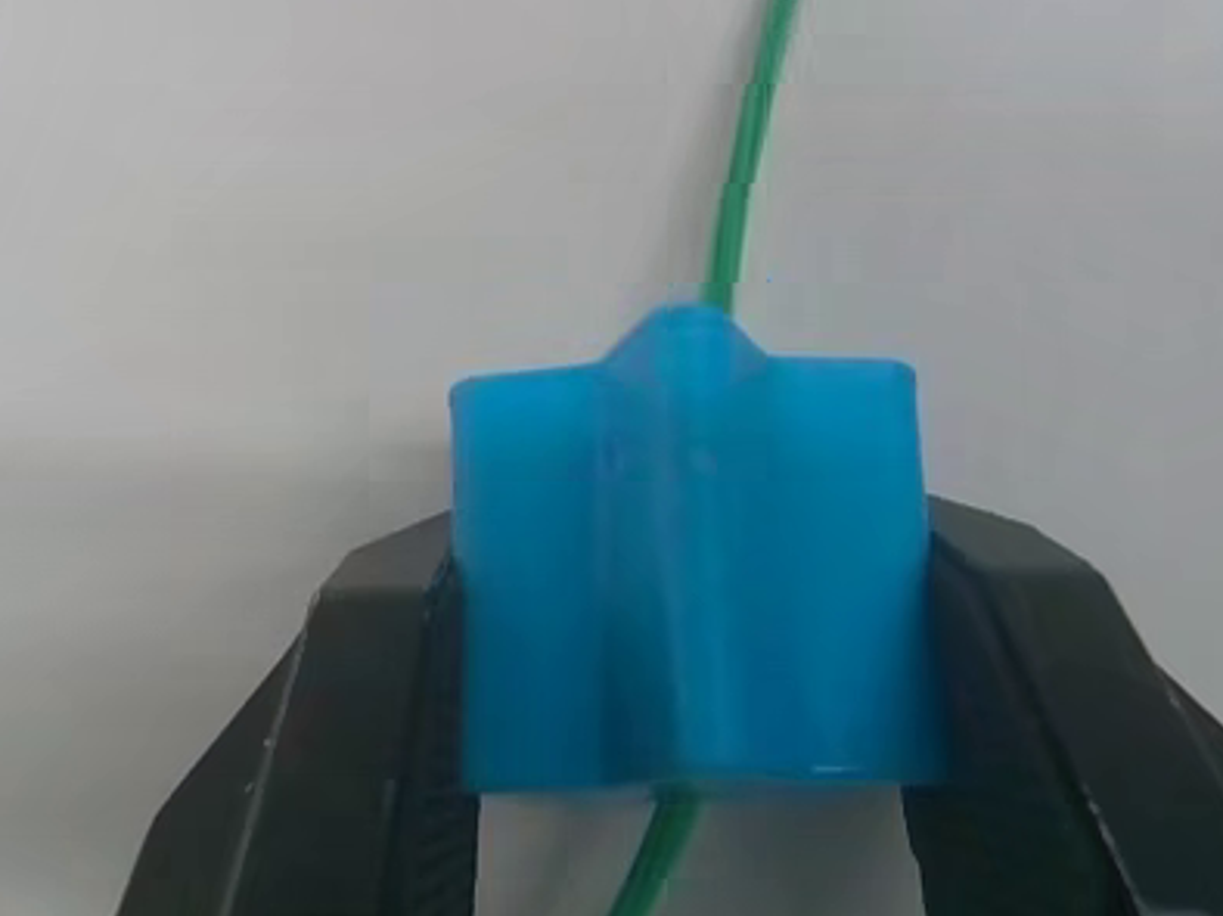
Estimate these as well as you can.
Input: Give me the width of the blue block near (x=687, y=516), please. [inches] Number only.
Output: 1.2
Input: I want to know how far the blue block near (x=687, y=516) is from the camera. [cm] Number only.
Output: 7.7
